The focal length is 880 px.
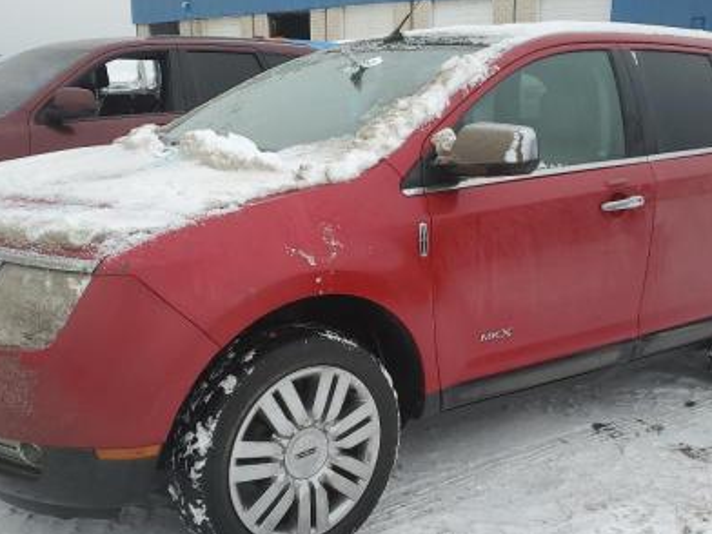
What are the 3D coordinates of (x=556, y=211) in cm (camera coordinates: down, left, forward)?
(-20, -74, 325)

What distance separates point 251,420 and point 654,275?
1.90 metres

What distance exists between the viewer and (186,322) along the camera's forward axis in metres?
2.43

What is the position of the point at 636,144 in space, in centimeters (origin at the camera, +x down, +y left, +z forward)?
(-50, -114, 359)

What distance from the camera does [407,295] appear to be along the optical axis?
113 inches

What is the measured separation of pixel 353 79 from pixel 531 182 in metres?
0.85

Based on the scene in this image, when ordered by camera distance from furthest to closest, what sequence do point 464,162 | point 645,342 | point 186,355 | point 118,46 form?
point 118,46 → point 645,342 → point 464,162 → point 186,355

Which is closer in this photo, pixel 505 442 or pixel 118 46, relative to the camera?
pixel 505 442

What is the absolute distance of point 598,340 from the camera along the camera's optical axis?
11.5 ft

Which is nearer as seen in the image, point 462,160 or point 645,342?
point 462,160

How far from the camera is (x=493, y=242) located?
10.1ft

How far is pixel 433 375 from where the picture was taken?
3014 millimetres

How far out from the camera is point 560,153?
3377 mm

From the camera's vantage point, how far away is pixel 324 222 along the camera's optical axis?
271 centimetres

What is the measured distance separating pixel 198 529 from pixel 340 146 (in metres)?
1.34

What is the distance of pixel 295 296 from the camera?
2.62m

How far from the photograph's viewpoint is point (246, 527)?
8.61 feet

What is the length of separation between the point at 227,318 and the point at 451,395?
0.98m

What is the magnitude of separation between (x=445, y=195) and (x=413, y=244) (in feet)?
0.74

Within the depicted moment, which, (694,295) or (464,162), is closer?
(464,162)

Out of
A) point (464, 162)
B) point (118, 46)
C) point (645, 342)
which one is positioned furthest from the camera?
point (118, 46)

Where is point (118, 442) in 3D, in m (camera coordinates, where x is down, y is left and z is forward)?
(0.49, 0.66, 2.42)

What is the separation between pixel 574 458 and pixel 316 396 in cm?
139
